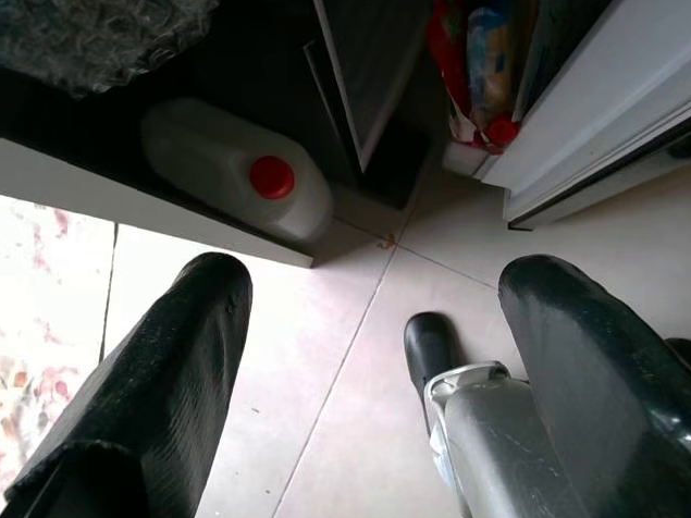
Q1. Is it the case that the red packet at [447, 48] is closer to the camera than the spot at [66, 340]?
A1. Yes

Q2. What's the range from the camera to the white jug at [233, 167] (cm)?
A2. It's 42.5 centimetres away.

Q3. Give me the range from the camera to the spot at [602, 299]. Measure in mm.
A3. Around 72 millimetres.

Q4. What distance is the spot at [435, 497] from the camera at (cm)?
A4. Maybe 63.1 centimetres.

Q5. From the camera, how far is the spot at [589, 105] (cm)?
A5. Estimated at 33.3 centimetres.

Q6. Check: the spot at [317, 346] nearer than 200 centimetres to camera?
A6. Yes

